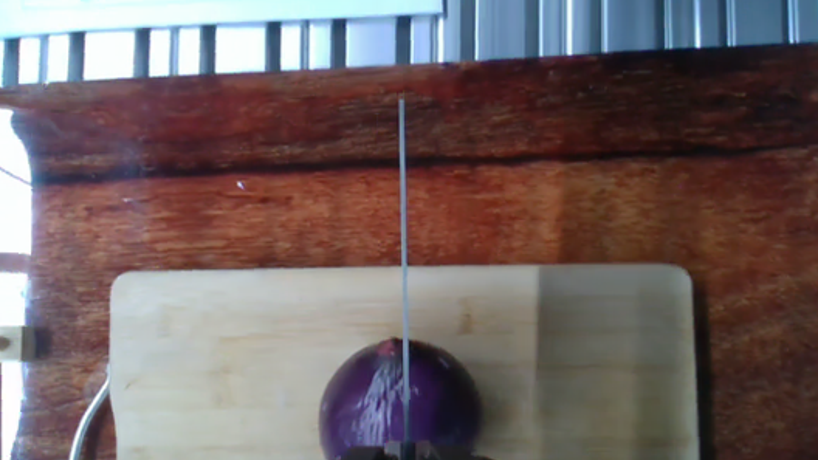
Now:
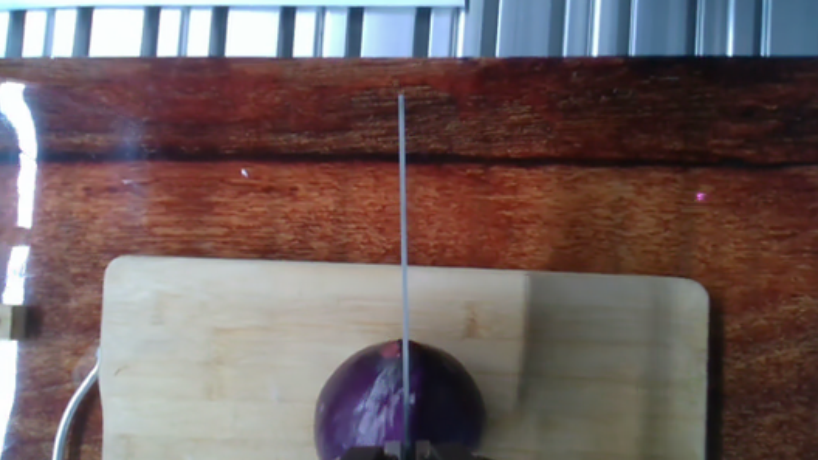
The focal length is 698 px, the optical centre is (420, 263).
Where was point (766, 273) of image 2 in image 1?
[745, 254]
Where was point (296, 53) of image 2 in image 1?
[284, 66]
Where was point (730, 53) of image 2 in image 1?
[698, 45]
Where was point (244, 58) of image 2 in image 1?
[233, 74]
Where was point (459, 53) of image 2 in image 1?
[440, 58]
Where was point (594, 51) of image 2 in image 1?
[568, 50]
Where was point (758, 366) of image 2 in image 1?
[743, 345]
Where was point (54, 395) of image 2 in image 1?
[67, 413]
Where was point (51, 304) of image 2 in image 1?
[59, 323]
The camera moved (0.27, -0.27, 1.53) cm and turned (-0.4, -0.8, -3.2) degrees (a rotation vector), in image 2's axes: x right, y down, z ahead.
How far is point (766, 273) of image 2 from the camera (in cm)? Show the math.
Match in image 1: (745, 254)
Lens distortion: small
Without the rotation = (745, 254) rotated by (0.4, 0.8, 3.2) degrees = (757, 268)
Disparity in x = 757 − 766 = -9 px, too small to triangulate
Depth ≈ 40.8 cm
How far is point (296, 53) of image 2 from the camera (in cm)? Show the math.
Match in image 1: (284, 66)
Lens distortion: small
Without the rotation = (284, 66) rotated by (0.4, 0.8, 3.2) degrees = (305, 54)
Disparity in x = 305 − 296 = 9 px, too small to triangulate
Depth ≈ 41.5 cm
